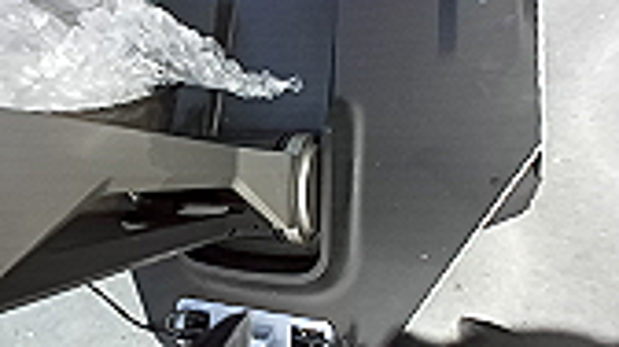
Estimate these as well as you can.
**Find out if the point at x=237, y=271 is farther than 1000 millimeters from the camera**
No

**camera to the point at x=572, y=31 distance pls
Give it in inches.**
Estimated at 22.3 inches.

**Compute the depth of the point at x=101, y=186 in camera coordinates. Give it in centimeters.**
Its depth is about 14.8 centimeters.

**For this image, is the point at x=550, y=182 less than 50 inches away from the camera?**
Yes

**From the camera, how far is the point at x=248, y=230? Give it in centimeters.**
It's about 29.7 centimeters away.

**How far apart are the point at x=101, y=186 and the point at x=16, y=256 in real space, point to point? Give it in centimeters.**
Somewhere around 3.9 centimeters.

